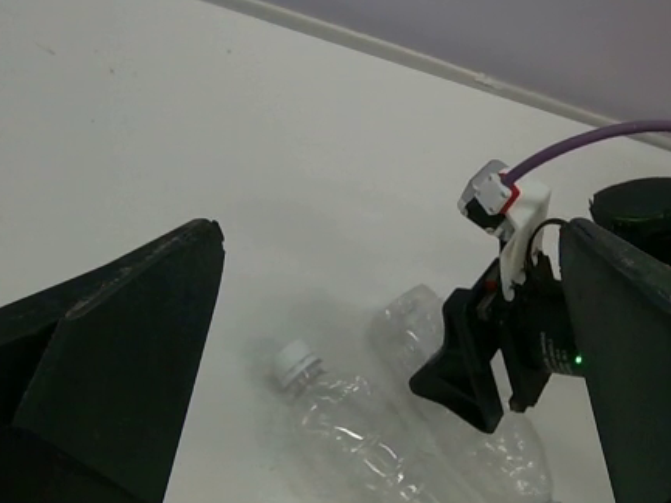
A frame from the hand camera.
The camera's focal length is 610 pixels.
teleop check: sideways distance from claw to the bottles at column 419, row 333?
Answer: right 1.0 cm
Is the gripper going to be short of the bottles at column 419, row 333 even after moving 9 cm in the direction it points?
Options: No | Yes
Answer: Yes
